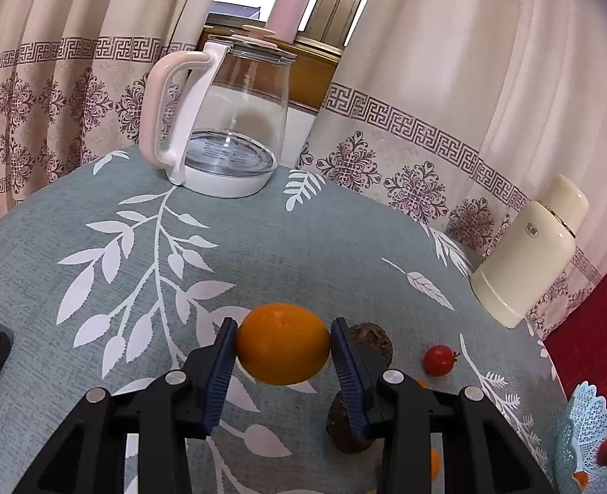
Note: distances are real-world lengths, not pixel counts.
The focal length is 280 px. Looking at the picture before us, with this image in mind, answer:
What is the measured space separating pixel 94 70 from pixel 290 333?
0.605m

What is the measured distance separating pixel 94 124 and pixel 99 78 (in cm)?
9.9

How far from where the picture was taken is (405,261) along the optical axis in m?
0.350

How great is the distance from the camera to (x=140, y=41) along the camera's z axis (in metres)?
0.326

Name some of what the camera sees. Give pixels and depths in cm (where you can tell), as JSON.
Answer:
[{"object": "pink handle", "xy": [153, 112], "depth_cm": 21.3}, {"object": "basket", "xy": [584, 447]}, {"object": "red tomato", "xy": [439, 360], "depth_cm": 20.5}, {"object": "cream thermos", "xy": [532, 250]}]

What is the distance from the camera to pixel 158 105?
0.211 metres

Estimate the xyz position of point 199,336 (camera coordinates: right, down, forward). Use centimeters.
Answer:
(-6.8, 5.9, 16.4)

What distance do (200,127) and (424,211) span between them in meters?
0.454

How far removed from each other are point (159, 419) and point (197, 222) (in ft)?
0.735

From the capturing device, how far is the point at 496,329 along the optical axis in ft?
1.044

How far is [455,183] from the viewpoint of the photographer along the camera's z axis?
0.486m

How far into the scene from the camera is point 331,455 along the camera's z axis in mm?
131

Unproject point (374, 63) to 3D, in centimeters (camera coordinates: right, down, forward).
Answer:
(12.4, -30.6, 37.8)

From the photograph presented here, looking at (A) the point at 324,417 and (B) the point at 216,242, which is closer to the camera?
(A) the point at 324,417

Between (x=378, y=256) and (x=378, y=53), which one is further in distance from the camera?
(x=378, y=53)

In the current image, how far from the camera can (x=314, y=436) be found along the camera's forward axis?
0.455 ft

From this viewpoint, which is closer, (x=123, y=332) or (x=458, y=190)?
(x=123, y=332)

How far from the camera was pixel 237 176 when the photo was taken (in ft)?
1.012
